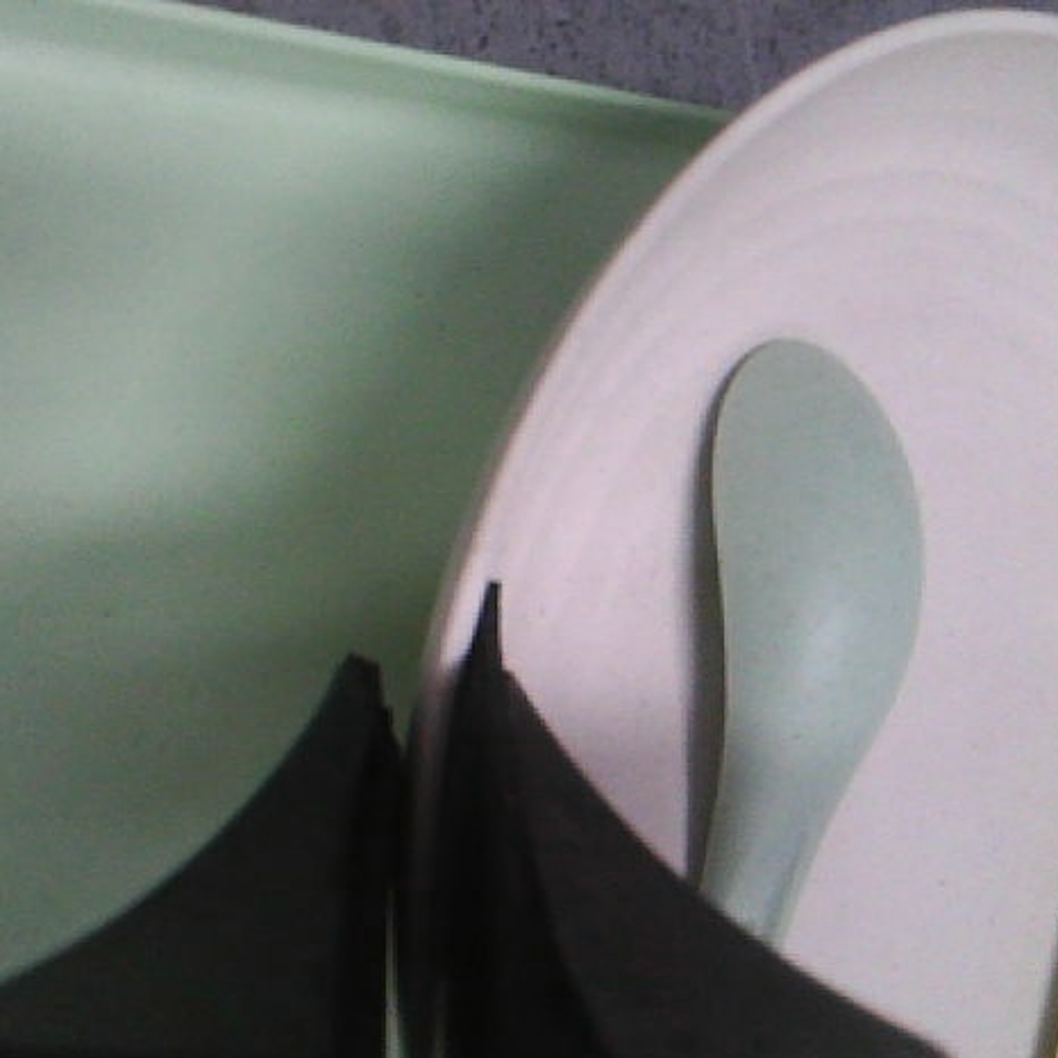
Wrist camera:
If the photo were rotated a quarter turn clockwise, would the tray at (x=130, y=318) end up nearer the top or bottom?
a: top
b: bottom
a: top
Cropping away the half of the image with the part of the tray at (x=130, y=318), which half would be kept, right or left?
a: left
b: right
b: right
